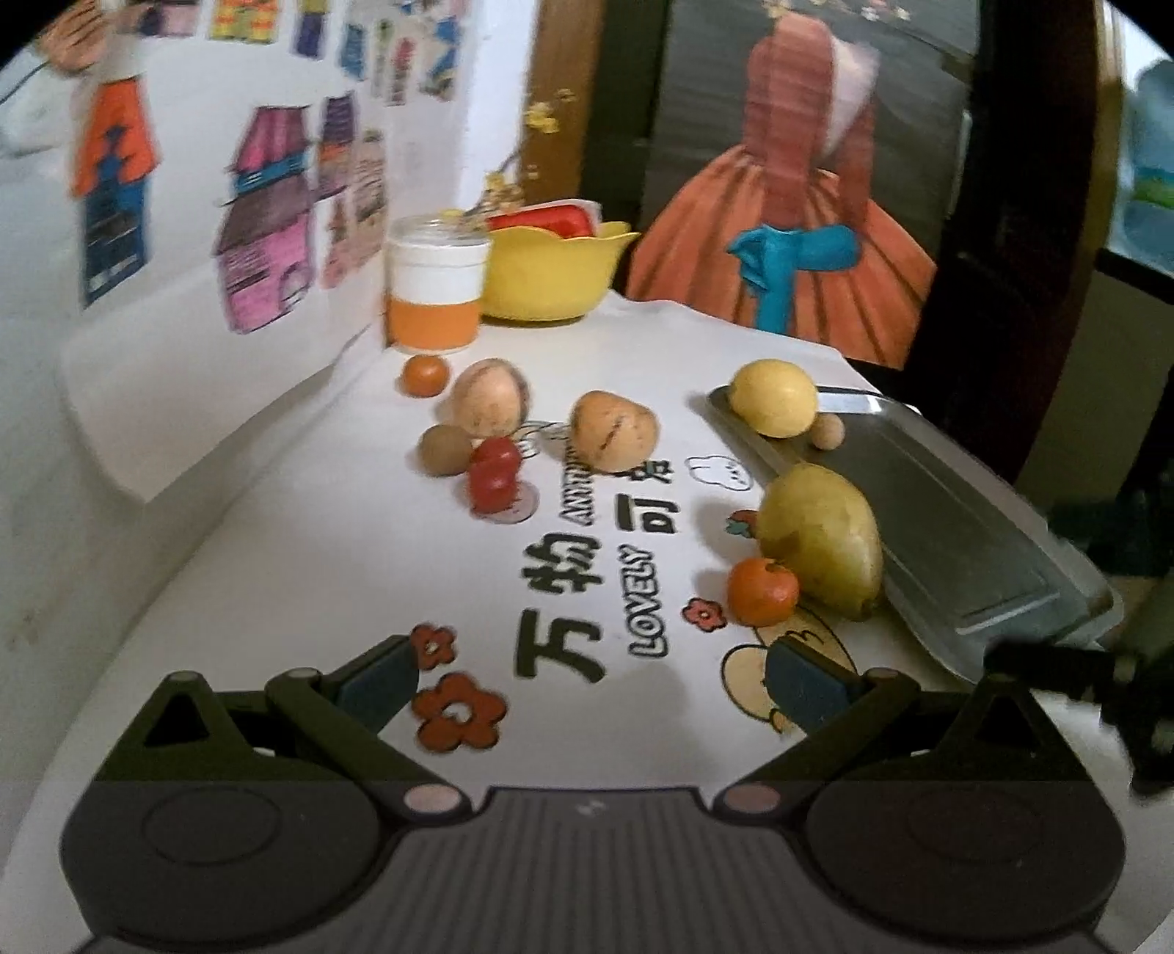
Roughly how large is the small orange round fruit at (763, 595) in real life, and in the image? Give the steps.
Actual span ≈ 2.7 cm
Opposite edges: (763, 558), (763, 626)
Span in pixels = 626 − 558 = 68 px
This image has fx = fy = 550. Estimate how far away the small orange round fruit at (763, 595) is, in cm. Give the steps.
Depth = focal length × actual span / span in pixels = 550 × 2.7 / 68 = 21.8 cm
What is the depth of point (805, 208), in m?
0.788
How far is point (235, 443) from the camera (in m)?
0.223
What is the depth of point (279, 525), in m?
0.218
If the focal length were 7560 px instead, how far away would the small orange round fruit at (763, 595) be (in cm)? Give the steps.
Depth = focal length × actual span / span in pixels = 7560 × 2.7 / 68 = 300.2 cm
